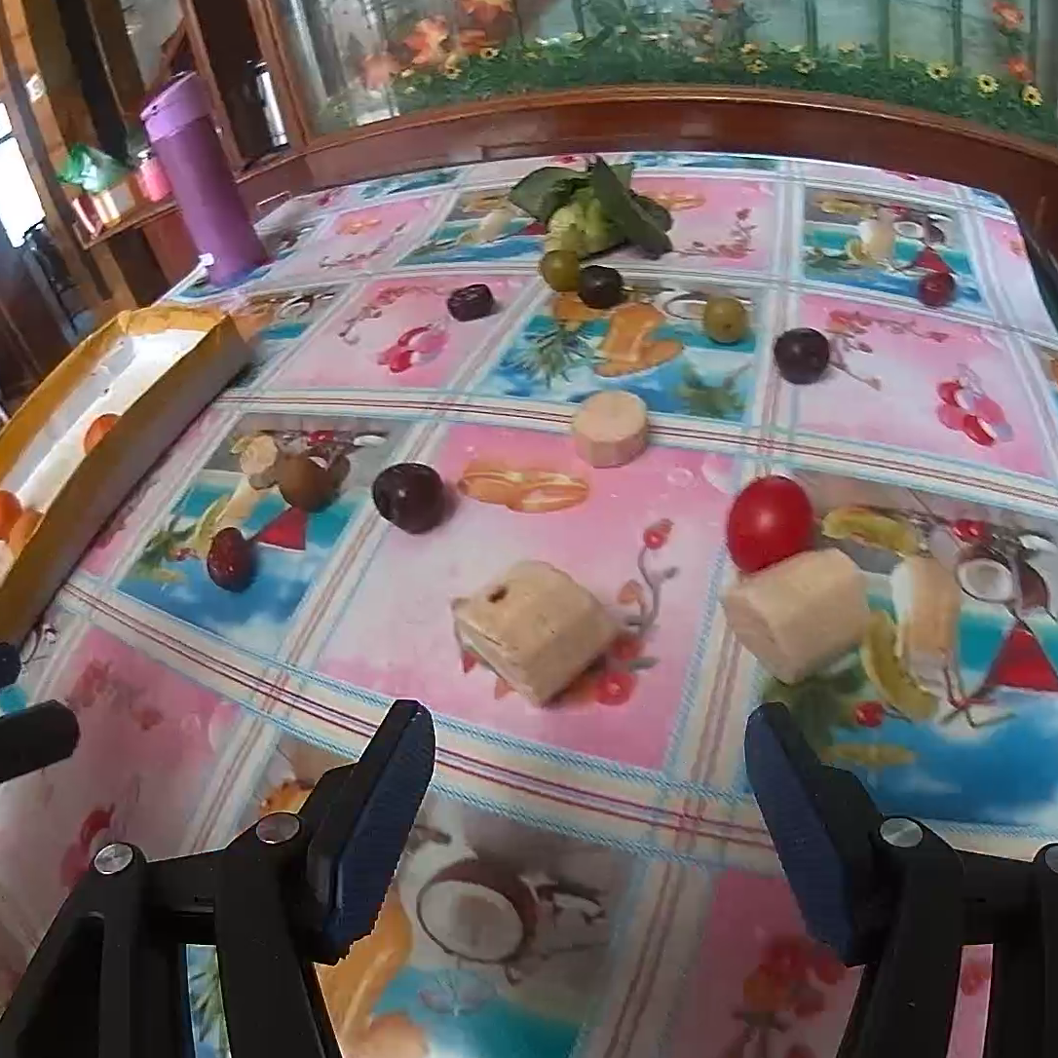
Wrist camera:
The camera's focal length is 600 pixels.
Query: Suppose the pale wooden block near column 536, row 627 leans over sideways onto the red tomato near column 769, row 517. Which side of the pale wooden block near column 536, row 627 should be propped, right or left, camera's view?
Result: right
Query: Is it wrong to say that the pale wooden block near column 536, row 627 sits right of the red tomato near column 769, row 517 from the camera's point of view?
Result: yes
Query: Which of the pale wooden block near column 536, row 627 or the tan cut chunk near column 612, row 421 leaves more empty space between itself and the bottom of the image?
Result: the tan cut chunk
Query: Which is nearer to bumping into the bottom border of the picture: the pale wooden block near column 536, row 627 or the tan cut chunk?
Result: the pale wooden block
